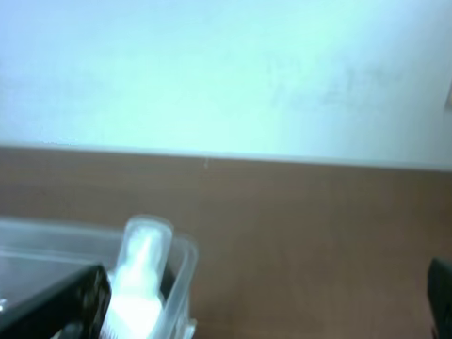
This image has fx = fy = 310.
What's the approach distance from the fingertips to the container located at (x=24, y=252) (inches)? Approximately 5.5 inches.
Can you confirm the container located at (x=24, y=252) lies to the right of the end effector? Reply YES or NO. NO
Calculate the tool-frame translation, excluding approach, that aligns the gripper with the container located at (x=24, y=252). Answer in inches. 8.1 inches left; 4.2 inches down.
